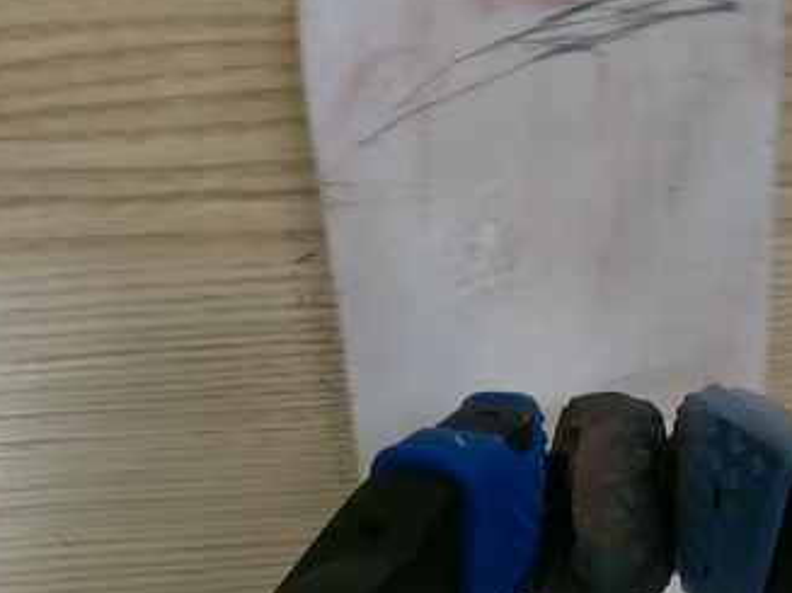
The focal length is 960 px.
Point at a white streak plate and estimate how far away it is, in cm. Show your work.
Location: (551, 221)
Opposite edges: (323, 214), (776, 161)
Size in the image = sqrt((776 - 323)^2 + (214 - 161)^2) = 456 px
Physical size ≈ 5.7 cm
Distance = focal length * physical size / size in the image = 960 * 5.7 / 456 = 12.0 cm
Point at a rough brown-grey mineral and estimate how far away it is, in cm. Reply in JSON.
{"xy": [599, 533], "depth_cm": 12.7}
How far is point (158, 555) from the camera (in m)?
0.152
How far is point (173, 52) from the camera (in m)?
0.121
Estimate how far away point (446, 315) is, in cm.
12.4
